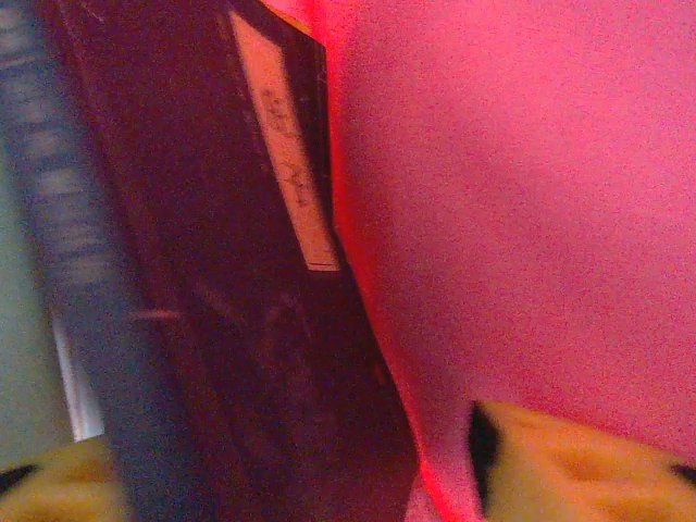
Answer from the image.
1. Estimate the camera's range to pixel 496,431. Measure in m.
0.082
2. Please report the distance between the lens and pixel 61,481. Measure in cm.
6.0
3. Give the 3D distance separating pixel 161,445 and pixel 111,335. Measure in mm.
15
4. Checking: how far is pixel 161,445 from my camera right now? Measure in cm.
5.4
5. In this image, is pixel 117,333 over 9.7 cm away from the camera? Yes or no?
no
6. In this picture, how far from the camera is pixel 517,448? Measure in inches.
2.9
